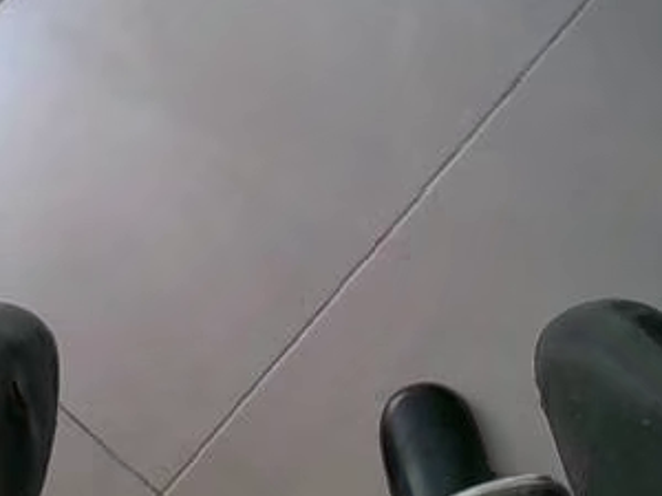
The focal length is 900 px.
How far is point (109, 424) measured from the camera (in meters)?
0.652

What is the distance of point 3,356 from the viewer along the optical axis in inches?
3.20

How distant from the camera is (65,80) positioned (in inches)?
25.63

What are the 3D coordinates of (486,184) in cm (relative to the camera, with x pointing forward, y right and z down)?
(64.5, 10.7, -4.4)

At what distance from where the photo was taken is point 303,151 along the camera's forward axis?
0.648 m

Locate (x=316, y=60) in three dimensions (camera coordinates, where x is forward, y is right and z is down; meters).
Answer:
(0.648, -0.011, -0.132)

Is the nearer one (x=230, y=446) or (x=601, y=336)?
(x=601, y=336)

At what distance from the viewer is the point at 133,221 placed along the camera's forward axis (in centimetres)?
65.1

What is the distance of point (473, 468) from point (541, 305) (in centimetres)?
12.6

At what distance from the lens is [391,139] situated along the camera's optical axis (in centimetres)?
64.7

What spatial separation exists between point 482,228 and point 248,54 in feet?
0.679

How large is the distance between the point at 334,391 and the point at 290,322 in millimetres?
59

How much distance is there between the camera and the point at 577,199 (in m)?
0.642

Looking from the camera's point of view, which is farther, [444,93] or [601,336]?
[444,93]

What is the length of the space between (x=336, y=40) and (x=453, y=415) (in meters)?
0.276

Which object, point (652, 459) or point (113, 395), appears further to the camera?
point (113, 395)

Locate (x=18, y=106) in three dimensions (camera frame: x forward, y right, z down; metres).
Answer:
(0.652, -0.231, -0.105)

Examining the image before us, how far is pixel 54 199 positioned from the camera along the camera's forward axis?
65.2 cm

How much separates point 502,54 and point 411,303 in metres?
0.184

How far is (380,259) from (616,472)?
0.560 metres

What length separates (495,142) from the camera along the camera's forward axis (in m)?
0.645
